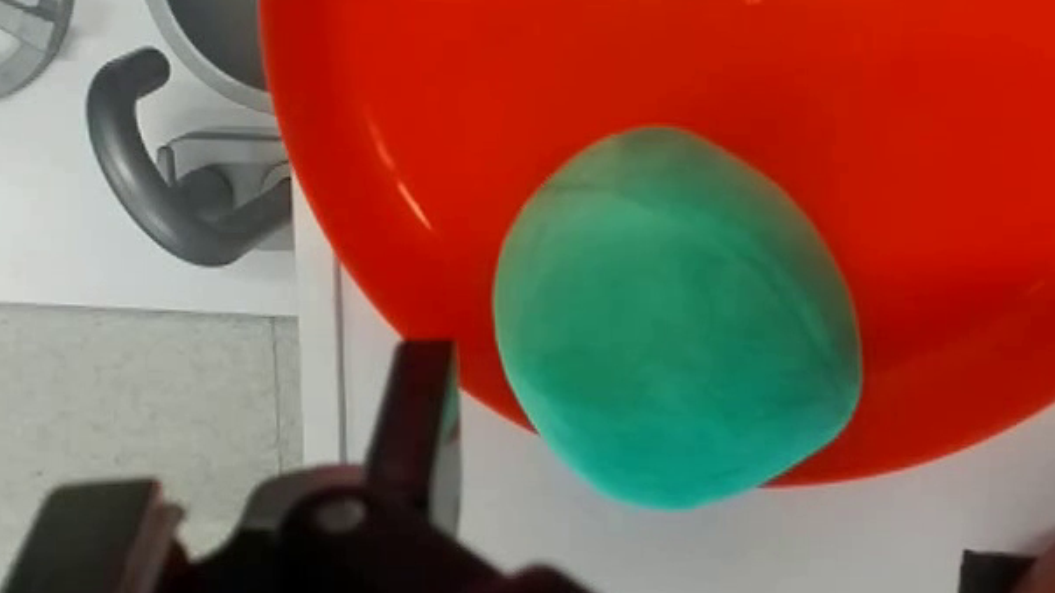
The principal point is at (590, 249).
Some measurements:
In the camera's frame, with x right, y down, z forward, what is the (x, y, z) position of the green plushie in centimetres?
1.5, 1.6, 19.6
